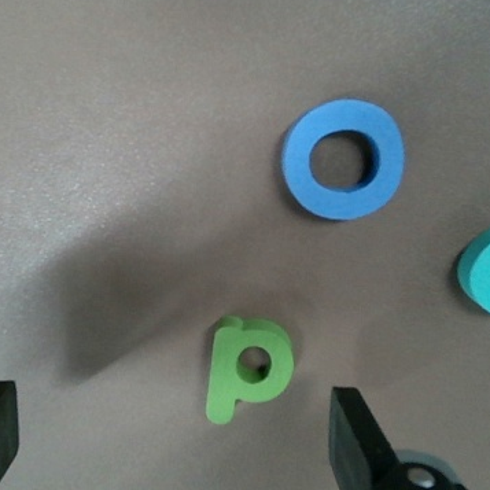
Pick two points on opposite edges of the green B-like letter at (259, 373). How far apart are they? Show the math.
Actual span ≈ 2.3 cm
Edges: (211, 368), (289, 377)
Span in pixels = √((289 - 211)² + (377 - 368)²) = 79 px
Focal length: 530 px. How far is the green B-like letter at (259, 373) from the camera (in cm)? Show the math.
Distance from the camera = focal length × actual span / span in pixels = 530 × 2.3 / 79 = 15.4 cm
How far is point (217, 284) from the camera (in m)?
0.161
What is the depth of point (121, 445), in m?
0.175
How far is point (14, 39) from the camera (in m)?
0.149
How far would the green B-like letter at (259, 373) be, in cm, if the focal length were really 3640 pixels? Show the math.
Distance from the camera = focal length × actual span / span in pixels = 3640 × 2.3 / 79 = 106.0 cm
